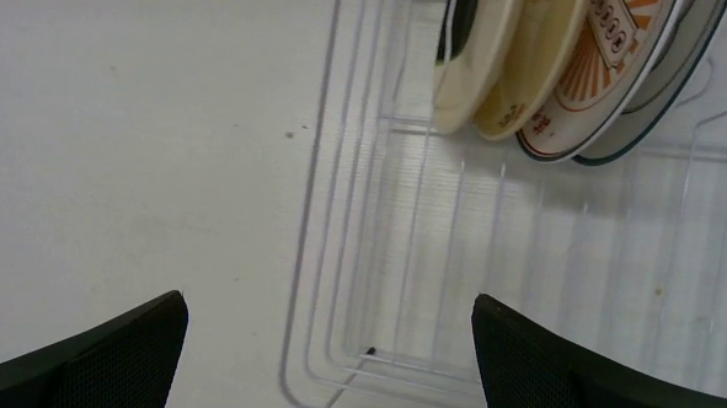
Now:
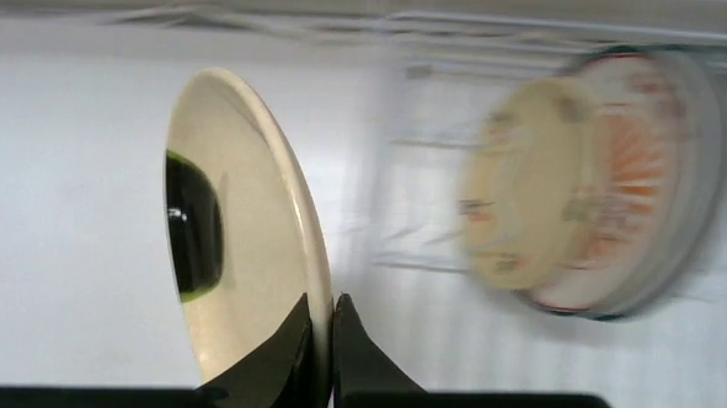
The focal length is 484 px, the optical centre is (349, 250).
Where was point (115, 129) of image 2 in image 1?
[129, 17]
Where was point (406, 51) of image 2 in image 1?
out of view
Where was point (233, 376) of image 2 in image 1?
on the gripper
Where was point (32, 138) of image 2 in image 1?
[61, 32]
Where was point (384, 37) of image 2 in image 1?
out of view
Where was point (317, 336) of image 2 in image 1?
on the gripper
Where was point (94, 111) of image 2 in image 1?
[111, 1]
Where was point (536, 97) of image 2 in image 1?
out of view
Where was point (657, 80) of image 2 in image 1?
out of view
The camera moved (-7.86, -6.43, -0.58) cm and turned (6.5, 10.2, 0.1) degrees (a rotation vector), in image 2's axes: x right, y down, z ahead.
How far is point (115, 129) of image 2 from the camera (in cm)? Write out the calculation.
In image 1: (129, 17)
Lens distortion: small
With the camera's turn undone = (129, 17) rotated by (-6.5, -10.2, -0.1) degrees = (29, 62)
Parallax in x = 29 - 115 = -86 px
Pixels from centre = 29 - 349 = -320 px
Depth = (focal length * move right - pixels from centre * move ahead) / parallax = (484 * (-7.86) - (-320) * (-0.58)) / (-86) = (-3804.24 - 185.6) / (-86) = -3989.84 / (-86) = 46.4 cm
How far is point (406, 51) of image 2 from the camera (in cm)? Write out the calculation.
In image 1: out of view, so can't triangulate
Depth: about 44.3 cm
